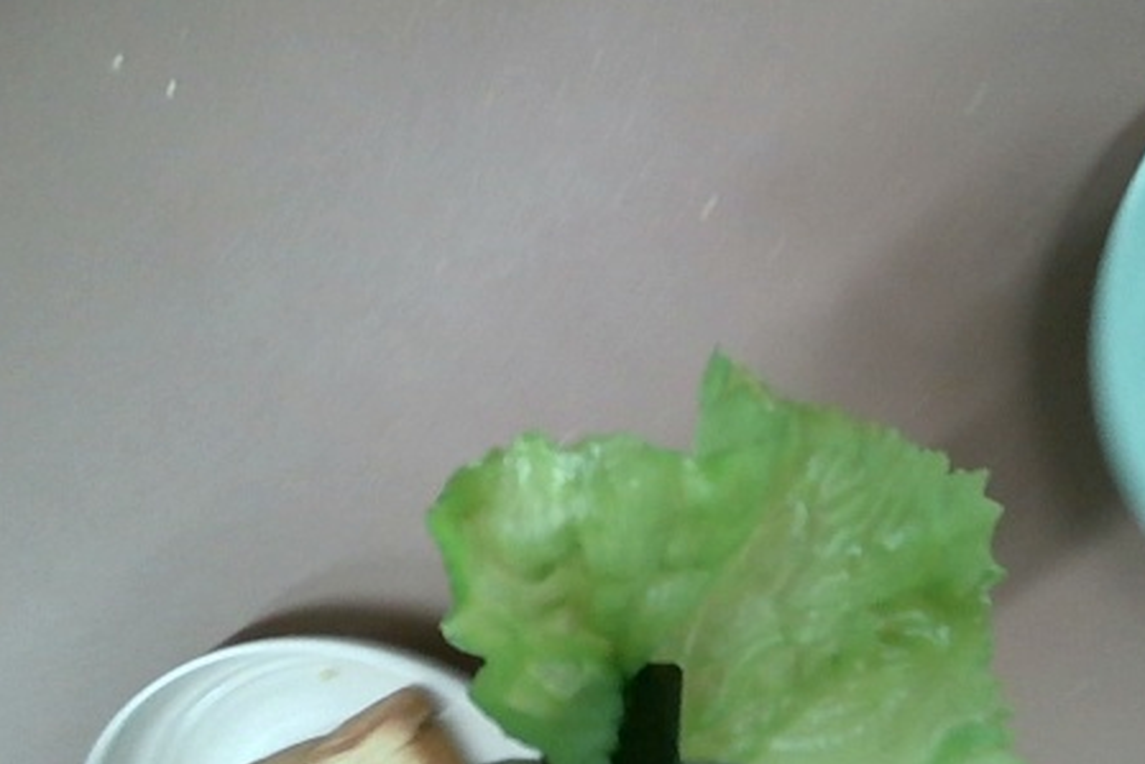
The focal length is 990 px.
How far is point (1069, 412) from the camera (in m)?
0.293
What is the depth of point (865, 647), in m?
0.155
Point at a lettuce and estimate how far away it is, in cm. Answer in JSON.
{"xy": [803, 558], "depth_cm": 15.5}
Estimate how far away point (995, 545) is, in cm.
30.6
